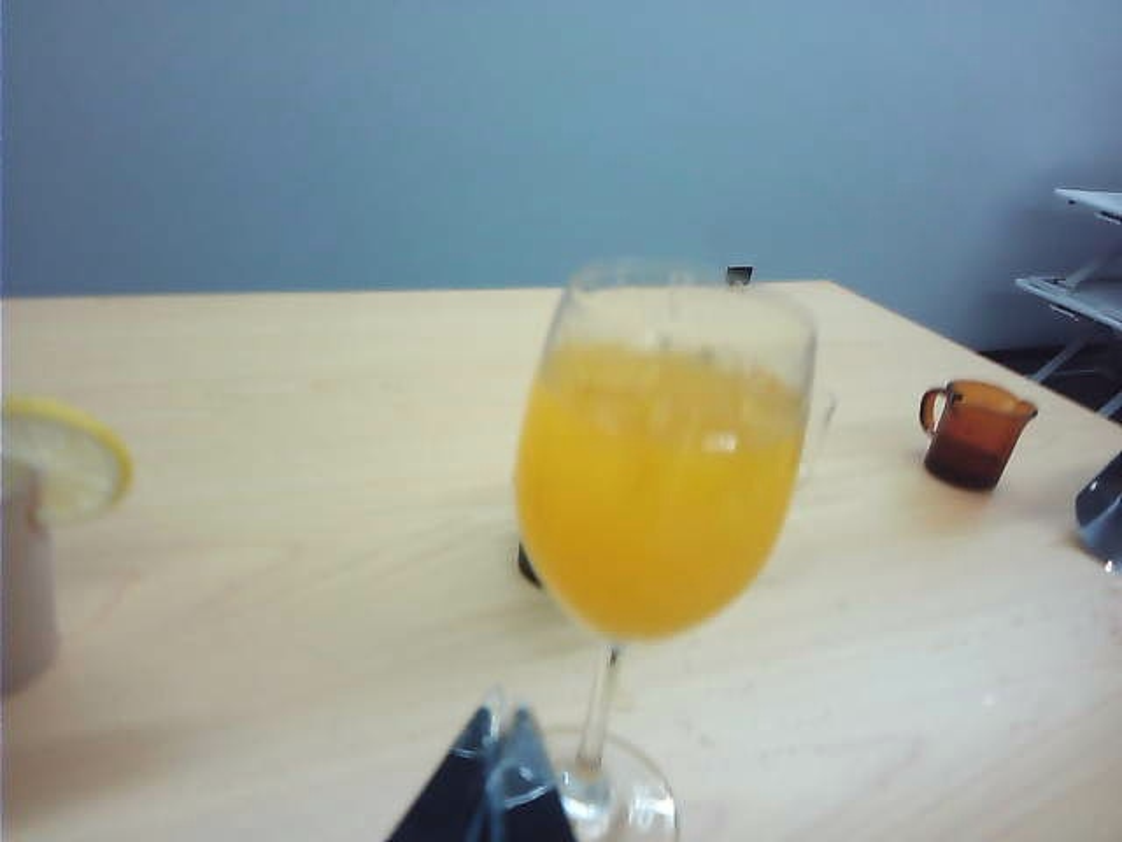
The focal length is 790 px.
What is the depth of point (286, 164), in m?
1.681
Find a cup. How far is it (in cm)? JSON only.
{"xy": [979, 425], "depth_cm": 53.6}
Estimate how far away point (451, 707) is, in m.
0.327
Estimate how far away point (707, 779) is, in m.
0.312
